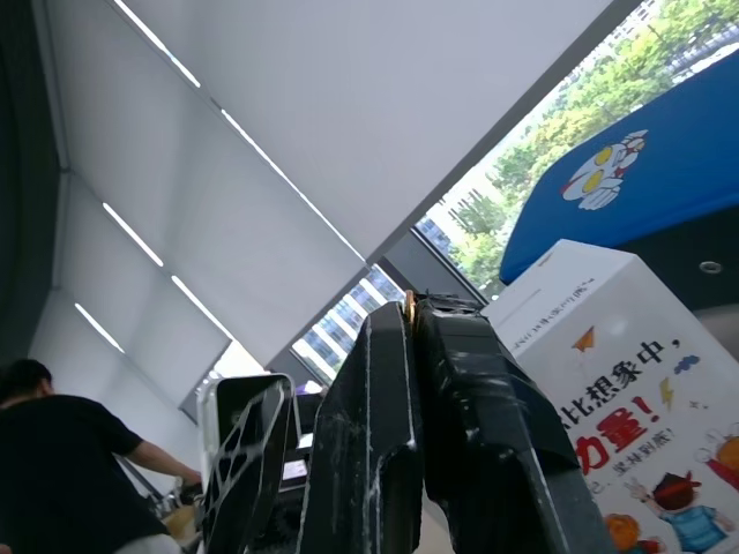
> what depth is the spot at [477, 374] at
0.065 metres.
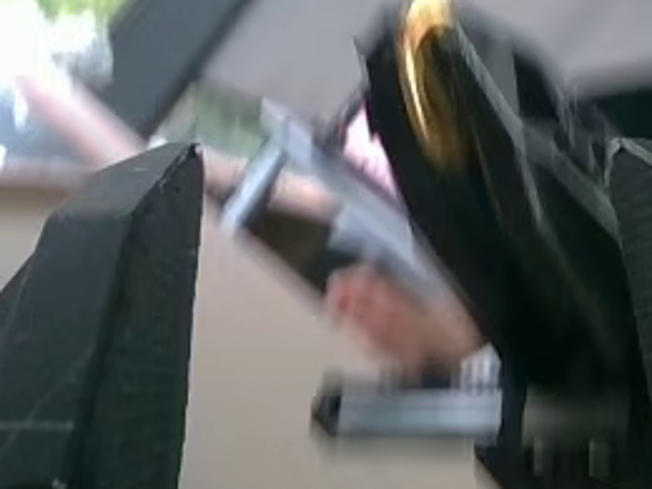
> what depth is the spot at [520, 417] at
0.159 metres.
